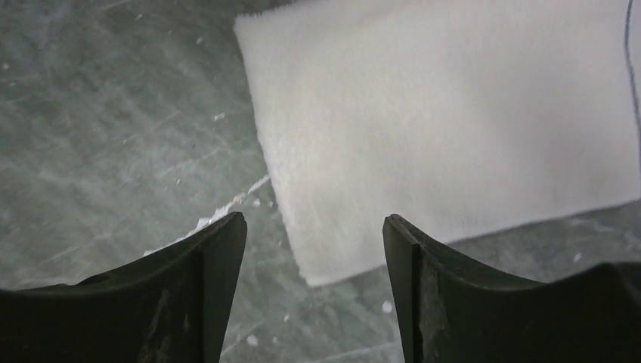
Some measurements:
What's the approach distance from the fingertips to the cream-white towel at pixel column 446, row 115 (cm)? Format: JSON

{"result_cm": 7.2}

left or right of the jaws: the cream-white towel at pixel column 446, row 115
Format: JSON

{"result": "right"}

